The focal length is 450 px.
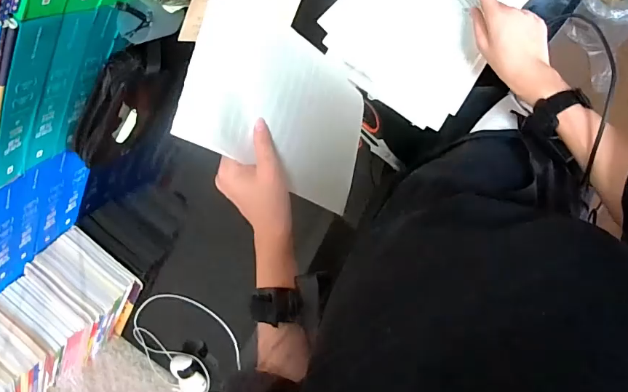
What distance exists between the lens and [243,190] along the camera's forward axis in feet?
1.503

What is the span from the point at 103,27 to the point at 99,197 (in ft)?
1.915

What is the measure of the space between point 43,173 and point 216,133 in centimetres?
50.9

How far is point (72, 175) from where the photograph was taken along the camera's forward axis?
2.723ft

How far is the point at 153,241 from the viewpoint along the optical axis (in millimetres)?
1197

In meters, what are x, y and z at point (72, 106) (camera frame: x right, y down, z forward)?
(-0.423, -0.148, 0.687)

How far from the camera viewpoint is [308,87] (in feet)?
1.762

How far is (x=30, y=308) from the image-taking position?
818mm

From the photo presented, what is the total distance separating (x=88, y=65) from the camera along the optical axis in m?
0.654

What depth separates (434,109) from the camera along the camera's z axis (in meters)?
0.642

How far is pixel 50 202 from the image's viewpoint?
2.675ft

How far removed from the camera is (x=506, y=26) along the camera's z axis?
1.433 feet

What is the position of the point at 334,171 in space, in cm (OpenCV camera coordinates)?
(2.7, -3.2, 57.7)

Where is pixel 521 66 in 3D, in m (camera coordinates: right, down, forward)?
(0.224, -0.139, 0.433)
